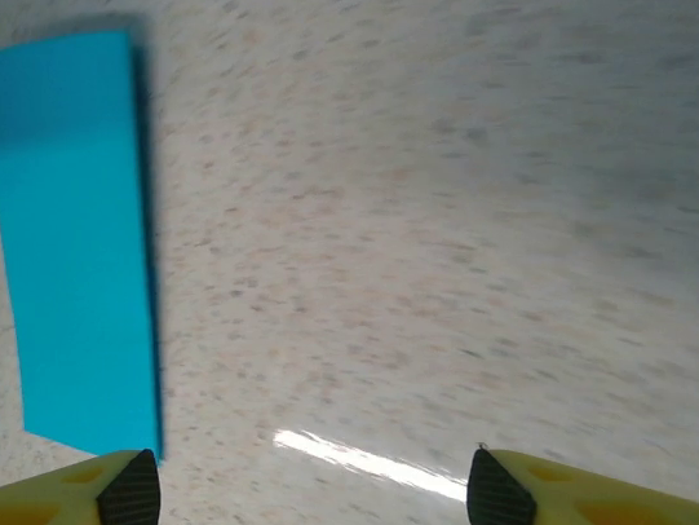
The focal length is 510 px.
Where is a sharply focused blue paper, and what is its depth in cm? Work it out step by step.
Pixel: (58, 113)
Edges: (50, 40), (84, 449)
Size in pixels = sqrt((84 - 50)**2 + (449 - 40)**2) = 410 px
True size ~ 20.1 cm
Depth = focal length * true size / size in pixels = 510 * 20.1 / 410 = 25.0 cm
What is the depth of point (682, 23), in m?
0.13
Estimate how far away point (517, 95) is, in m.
0.15
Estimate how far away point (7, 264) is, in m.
0.27
